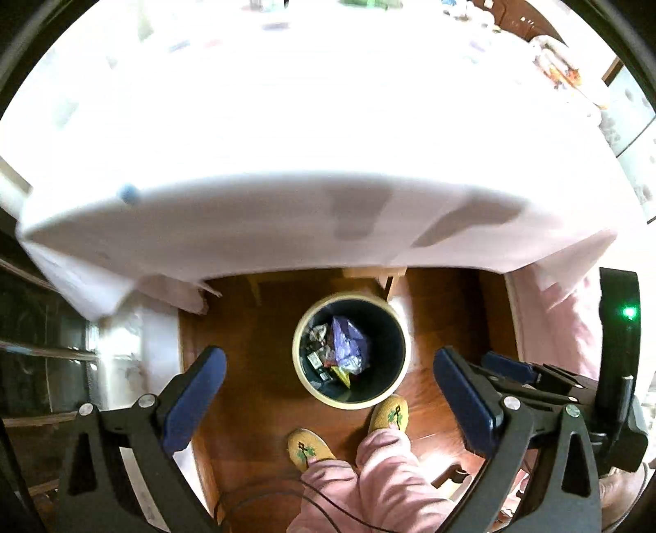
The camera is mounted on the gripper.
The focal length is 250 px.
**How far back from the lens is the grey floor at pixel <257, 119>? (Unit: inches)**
grey floor not visible

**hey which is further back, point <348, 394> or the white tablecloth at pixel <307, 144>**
point <348, 394>

